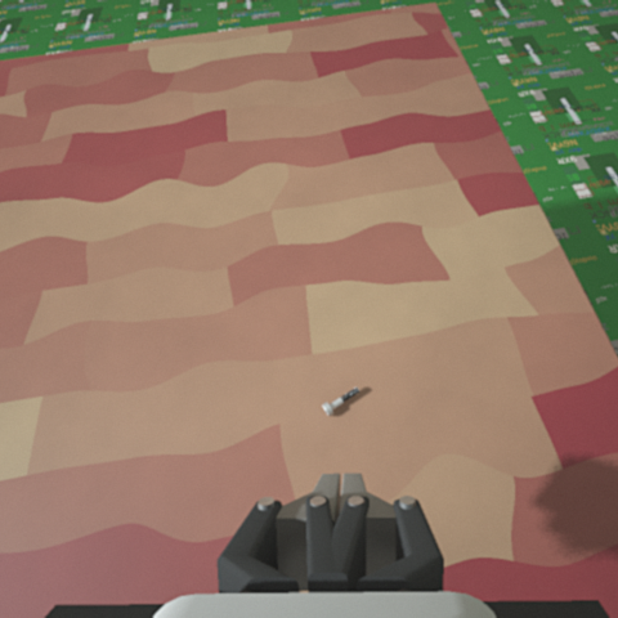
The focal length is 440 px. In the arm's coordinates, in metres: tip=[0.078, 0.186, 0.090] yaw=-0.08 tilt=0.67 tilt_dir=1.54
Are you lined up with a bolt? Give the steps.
Bolt: at (339, 401)
Going straight down, the gripper lands at: (357, 524)
Offset right in the image ≈ -0.010 m
Offset up in the image ≈ 0.061 m
Image right, in the arm's axes = (cos(yaw), sin(yaw)) = (cos(-0.08), sin(-0.08)) = (0.997, -0.080)
Image up, in the arm's axes = (-sin(yaw), cos(yaw)) = (0.080, 0.997)
Move = offset right × image right + offset up × image up = -0.010 × (0.997, -0.080) + 0.061 × (0.080, 0.997) = (-0.005, 0.062) m
New position = tip + move = (0.078, 0.186) + (-0.005, 0.062) = (0.073, 0.248) m
Length of the move = √((-0.005)² + 0.062²) = 0.062 m
Lined up (within 0.02 m)? 0.062 ≥ 0.02, so no
